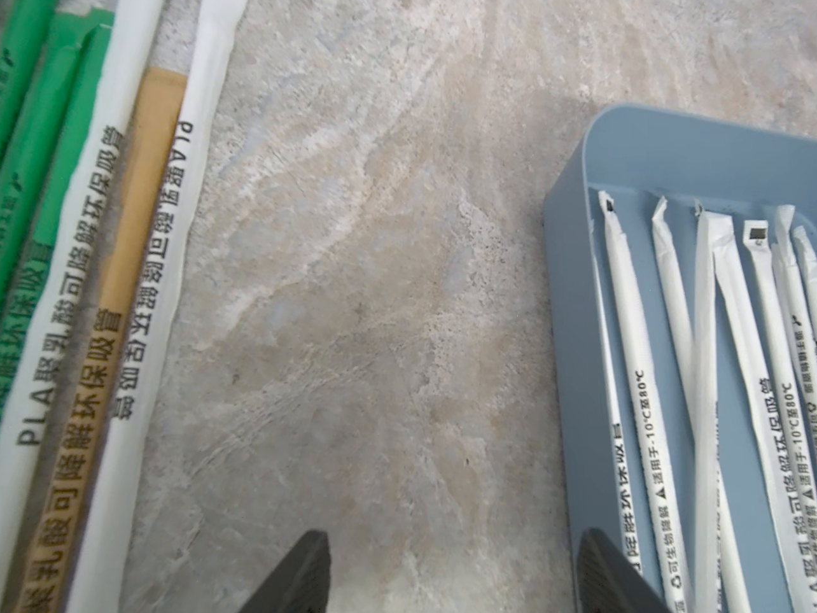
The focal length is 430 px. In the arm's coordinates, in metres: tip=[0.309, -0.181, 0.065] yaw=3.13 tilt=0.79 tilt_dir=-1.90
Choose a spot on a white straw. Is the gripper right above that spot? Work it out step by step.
White straw: pixel (633, 330)
Spot straight below the gripper: (413, 506)
Error right in the picture ≈ 0.083 m
Error up in the picture ≈ 0.058 m
Picture right, in the arm's axes = (cos(yaw), sin(yaw)) = (cos(3.13), sin(3.13)) = (-1.000, 0.012)
Picture up, in the arm's axes = (-sin(yaw), cos(yaw)) = (-0.012, -1.000)
Move = error right × picture right + error up × picture up = 0.083 × (-1.000, 0.012) + 0.058 × (-0.012, -1.000) = (-0.084, -0.057) m
Goal = tip + move = (0.309, -0.181) + (-0.084, -0.057) = (0.225, -0.238) m
Distance to move = √((-0.084)² + (-0.057)²) = 0.102 m
Lined up (within 0.02 m)? 0.102 ≥ 0.02, so no
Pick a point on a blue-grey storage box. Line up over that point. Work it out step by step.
Blue-grey storage box: pixel (646, 155)
Spot straight below the gripper: (413, 506)
Error right in the picture ≈ 0.089 m
Error up in the picture ≈ 0.124 m
Picture right, in the arm's axes = (cos(yaw), sin(yaw)) = (cos(3.13), sin(3.13)) = (-1.000, 0.012)
Picture up, in the arm's axes = (-sin(yaw), cos(yaw)) = (-0.012, -1.000)
Move = error right × picture right + error up × picture up = 0.089 × (-1.000, 0.012) + 0.124 × (-0.012, -1.000) = (-0.090, -0.123) m
Goal = tip + move = (0.309, -0.181) + (-0.090, -0.123) = (0.219, -0.304) m
Distance to move = √((-0.090)² + (-0.123)²) = 0.152 m
Lined up already (within 0.02 m)? 0.152 ≥ 0.02, so no
